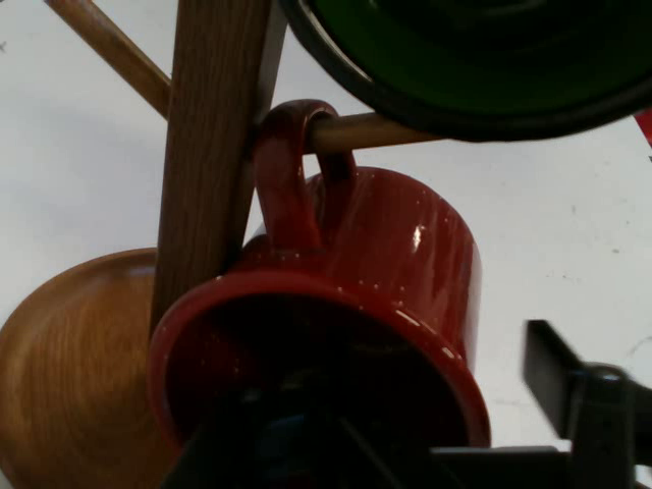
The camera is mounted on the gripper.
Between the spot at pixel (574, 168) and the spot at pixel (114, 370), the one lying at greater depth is the spot at pixel (574, 168).
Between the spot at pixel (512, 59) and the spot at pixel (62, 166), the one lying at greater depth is the spot at pixel (62, 166).
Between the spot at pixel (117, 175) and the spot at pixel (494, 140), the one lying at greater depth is the spot at pixel (117, 175).
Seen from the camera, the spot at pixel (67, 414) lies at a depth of 24 centimeters.
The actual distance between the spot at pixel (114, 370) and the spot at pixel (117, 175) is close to 16 centimeters.
